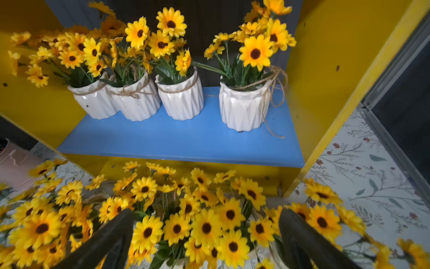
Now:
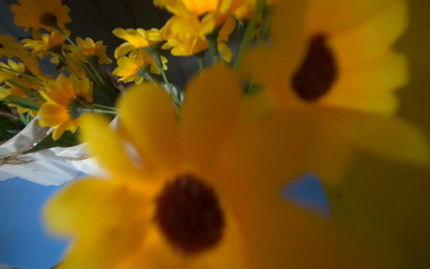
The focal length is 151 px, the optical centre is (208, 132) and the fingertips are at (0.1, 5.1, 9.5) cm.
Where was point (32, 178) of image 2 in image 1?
[132, 111]
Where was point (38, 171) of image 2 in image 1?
[138, 106]
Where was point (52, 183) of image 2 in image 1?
[138, 119]
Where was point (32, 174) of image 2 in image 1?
[134, 108]
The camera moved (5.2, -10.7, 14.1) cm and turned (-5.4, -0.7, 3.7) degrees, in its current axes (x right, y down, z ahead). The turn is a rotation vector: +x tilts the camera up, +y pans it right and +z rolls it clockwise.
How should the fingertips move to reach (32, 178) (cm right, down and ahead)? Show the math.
Match in image 1: (132, 111)
Lens distortion: small
Corrected for the turn = (132, 111) rotated by (5.4, 0.7, -3.7) degrees = (131, 101)
Parallax in x = 131 − 32 = 99 px
Pixels from centre = 131 − 208 = -77 px
Depth = (focal length × move right − pixels from centre × move ahead) / parallax = (151 × 5.2 − (-77) × 14.1) / 99 = (785.2 − (-1085.7)) / 99 = 1870.9 / 99 = 18.9 cm
Right of the camera ≈ -22.1 cm
Down from the camera ≈ 5.5 cm
Offset = (right, down, depth) − fingertips = (-22.1, 5.5, 18.9) − (0.1, 5.1, 9.5) = (-22.2, 0.4, 9.4) cm
Between the fingers? no
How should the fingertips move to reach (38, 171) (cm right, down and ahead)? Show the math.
Match in image 1: (138, 106)
Lens distortion: small
Corrected for the turn = (138, 106) rotated by (5.4, 0.7, -3.7) degrees = (137, 96)
Parallax in x = 137 − 38 = 99 px
Pixels from centre = 137 − 208 = -71 px
Depth = (focal length × move right − pixels from centre × move ahead) / parallax = (151 × 5.2 − (-71) × 14.1) / 99 = (785.2 − (-1001.1)) / 99 = 1786.3 / 99 = 18.0 cm
Right of the camera ≈ -20.3 cm
Down from the camera ≈ 4.5 cm
Offset = (right, down, depth) − fingertips = (-20.3, 4.5, 18.0) − (0.1, 5.1, 9.5) = (-20.4, -0.6, 8.5) cm
Between the fingers? no
